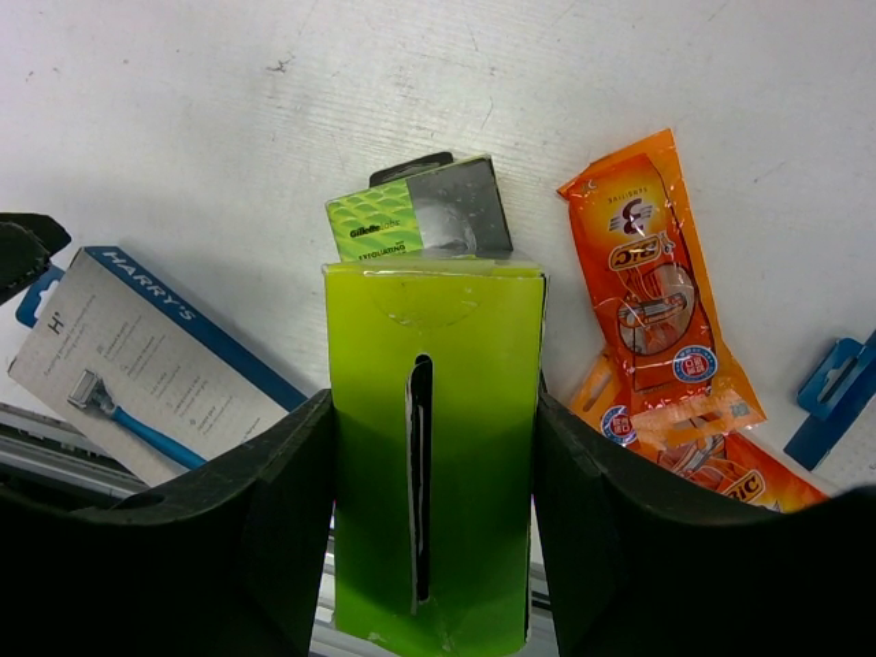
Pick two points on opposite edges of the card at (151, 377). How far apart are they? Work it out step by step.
Real size ≈ 11.5 cm
Edge pixels: (98, 445), (201, 314)
Size in the image = sqrt((201 - 98)^2 + (445 - 314)^2) = 167 px
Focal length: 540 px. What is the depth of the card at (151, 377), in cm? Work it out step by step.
Depth = focal length * real size / size in the image = 540 * 11.5 / 167 = 37.2 cm
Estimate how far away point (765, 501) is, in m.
0.336
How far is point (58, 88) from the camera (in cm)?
36.6
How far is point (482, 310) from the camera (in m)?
0.118
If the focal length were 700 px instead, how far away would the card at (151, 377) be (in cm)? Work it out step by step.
Depth = focal length * real size / size in the image = 700 * 11.5 / 167 = 48.2 cm
